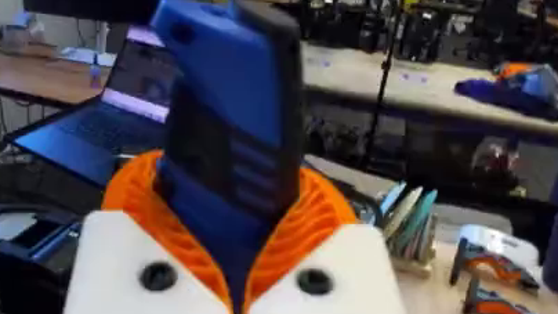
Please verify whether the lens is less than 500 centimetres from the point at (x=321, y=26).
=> yes
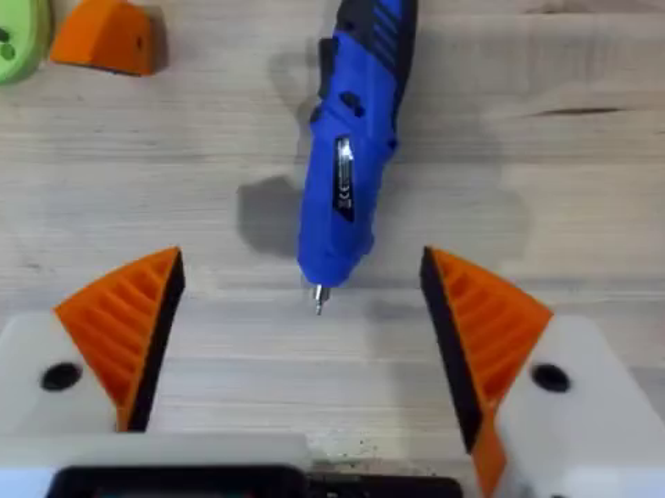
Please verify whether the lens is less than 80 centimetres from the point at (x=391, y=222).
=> yes
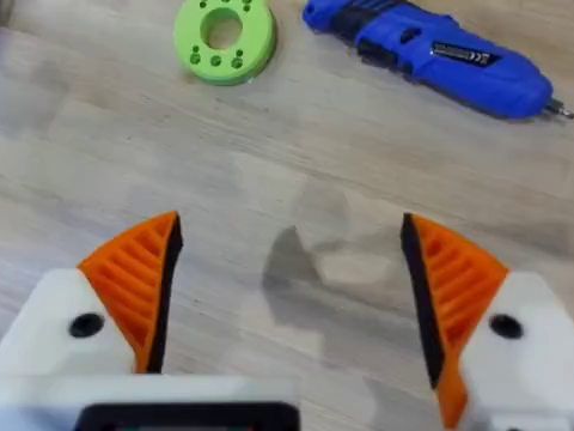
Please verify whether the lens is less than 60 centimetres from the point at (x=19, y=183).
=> yes
